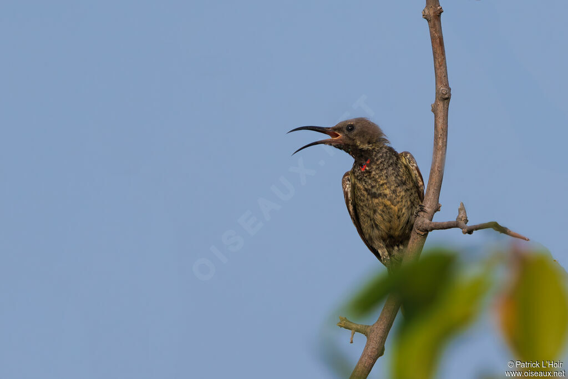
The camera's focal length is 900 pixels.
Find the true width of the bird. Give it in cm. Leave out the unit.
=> 4.1
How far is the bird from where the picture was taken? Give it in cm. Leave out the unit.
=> 45.2
